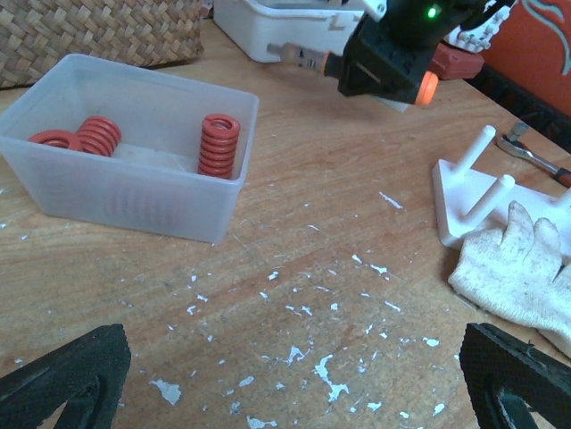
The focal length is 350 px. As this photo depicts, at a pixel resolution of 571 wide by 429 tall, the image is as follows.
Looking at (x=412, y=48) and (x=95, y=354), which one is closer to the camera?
(x=95, y=354)

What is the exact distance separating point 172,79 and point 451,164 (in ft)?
0.985

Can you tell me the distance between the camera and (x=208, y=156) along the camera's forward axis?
0.912 ft

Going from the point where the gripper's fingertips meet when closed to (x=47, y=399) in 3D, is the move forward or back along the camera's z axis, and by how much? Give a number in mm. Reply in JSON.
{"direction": "back", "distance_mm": 29}

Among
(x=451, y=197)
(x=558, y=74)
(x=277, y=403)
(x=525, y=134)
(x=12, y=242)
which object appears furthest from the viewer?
(x=558, y=74)

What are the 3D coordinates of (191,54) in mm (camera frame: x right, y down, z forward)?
(-116, -190, 400)

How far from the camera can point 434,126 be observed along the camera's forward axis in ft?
1.555

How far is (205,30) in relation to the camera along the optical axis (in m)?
0.500

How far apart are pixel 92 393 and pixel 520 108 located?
0.734 metres

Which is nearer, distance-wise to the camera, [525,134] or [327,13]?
[327,13]

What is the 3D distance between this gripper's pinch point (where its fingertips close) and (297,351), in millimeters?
137

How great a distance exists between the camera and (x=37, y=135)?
0.218 meters

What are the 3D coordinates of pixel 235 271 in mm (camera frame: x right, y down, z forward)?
(-41, 38, 251)

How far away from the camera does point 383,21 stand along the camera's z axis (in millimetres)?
285

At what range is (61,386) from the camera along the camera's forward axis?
0.070m

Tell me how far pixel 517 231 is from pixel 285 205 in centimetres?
20.0

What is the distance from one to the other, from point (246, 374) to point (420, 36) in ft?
0.907

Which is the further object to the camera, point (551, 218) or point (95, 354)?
point (551, 218)

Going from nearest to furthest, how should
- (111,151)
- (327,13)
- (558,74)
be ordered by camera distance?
1. (111,151)
2. (327,13)
3. (558,74)

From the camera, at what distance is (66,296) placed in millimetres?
210

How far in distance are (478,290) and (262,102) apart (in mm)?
299

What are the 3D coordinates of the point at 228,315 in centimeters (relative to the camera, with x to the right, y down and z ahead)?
(-4.1, 6.3, 22.8)

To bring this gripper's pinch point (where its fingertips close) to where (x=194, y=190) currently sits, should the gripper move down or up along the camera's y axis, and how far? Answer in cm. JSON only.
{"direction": "up", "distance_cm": 5.1}

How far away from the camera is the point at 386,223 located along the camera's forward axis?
0.322m

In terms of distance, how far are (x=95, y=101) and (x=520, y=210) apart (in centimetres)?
37.6

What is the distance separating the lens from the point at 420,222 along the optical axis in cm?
33.5

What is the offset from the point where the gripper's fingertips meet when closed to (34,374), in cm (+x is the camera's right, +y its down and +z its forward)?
(-4.9, -0.4, -3.1)
